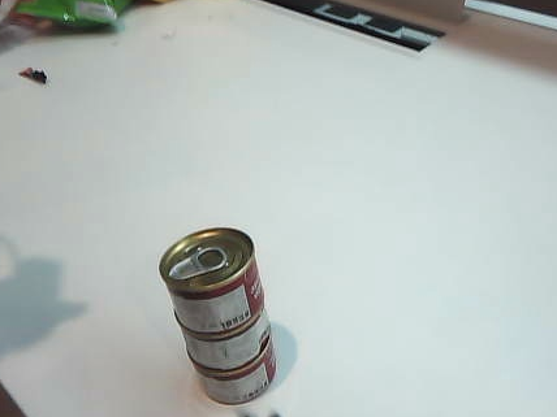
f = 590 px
**Which sits in front relative to the camera, the green packet located at <78, 3> or the point at <35, 266>?**
point at <35, 266>

**which of the point at <493, 11> and the point at <307, 265> does the camera see from farther away**
point at <493, 11>

**What's the depth of the point at <0, 242> in this frame? Answer in inches. Leave out the unit.**
21.3

**Depth estimate for the point at <223, 211>, please. Answer in inches. Leave out the unit.**
21.1

**The point at <466, 298> or the point at <38, 9>: which one is farther away from the camera?**
point at <38, 9>

